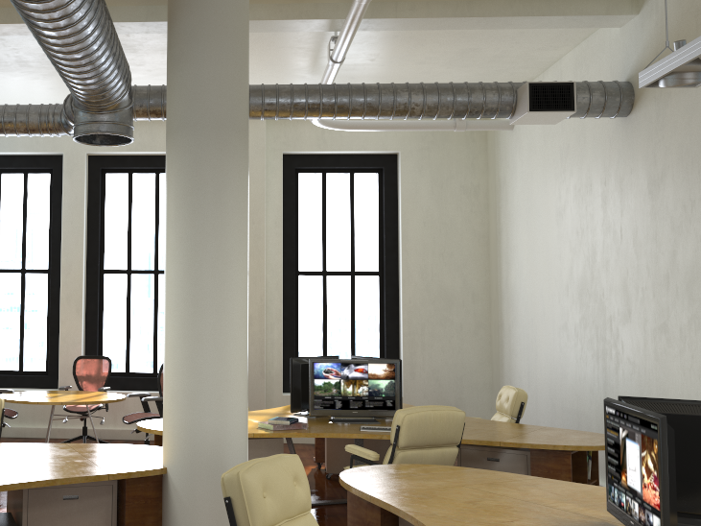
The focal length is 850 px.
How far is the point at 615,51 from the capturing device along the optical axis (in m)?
8.47

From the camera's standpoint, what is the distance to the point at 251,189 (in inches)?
451

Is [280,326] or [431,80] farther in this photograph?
[280,326]

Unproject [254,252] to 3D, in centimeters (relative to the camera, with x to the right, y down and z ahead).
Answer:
(-127, -13, 1140)

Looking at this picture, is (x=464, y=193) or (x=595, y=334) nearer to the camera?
(x=595, y=334)

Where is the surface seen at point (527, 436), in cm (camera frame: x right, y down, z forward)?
(135, 136, 719)

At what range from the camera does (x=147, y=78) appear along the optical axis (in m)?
9.65

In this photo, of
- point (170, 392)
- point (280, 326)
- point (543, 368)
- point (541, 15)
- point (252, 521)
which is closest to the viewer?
point (252, 521)

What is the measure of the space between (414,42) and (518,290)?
11.7 ft

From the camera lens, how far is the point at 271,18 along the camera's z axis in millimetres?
7571

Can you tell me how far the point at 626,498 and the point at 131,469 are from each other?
258cm

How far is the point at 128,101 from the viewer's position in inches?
267

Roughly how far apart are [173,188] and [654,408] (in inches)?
109

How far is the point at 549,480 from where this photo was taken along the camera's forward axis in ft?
17.0

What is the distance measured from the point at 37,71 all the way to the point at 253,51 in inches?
99.0

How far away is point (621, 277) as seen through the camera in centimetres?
834

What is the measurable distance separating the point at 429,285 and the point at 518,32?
4109mm

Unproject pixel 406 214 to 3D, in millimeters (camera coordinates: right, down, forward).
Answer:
(719, -659, 11976)

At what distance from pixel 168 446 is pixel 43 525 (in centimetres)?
87

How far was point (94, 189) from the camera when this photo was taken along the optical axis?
11552 mm

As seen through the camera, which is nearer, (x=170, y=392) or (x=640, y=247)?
(x=170, y=392)

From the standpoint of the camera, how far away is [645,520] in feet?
11.7

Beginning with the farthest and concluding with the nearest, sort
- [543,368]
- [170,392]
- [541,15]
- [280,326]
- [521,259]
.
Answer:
[280,326] > [521,259] > [543,368] > [541,15] > [170,392]
